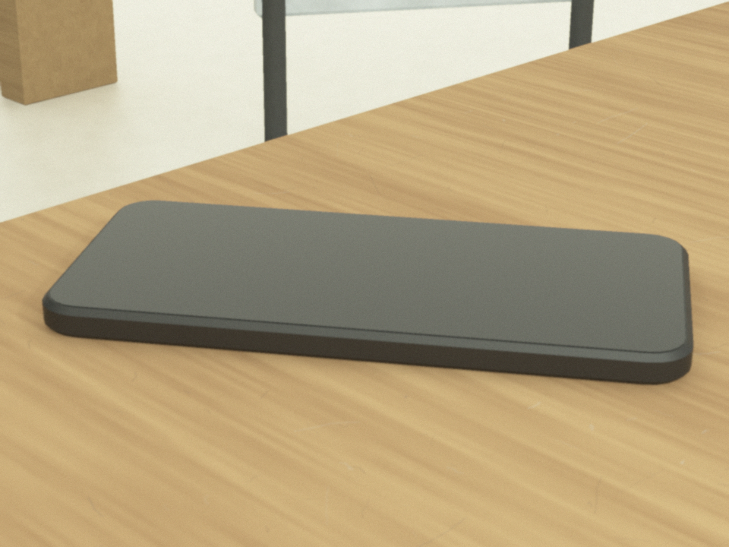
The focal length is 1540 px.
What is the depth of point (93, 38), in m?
3.578
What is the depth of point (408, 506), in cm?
30.2
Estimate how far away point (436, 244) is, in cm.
40.4
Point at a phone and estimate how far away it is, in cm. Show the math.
Pixel: (384, 291)
Endpoints: (72, 263), (691, 312)
Span in pixels = sqrt((691 - 72)^2 + (312 - 263)^2) = 621 px
Physical span: about 15.4 cm
Distance from the camera = focal length * physical span / span in pixels = 1540 * 15.4 / 621 = 38.2 cm
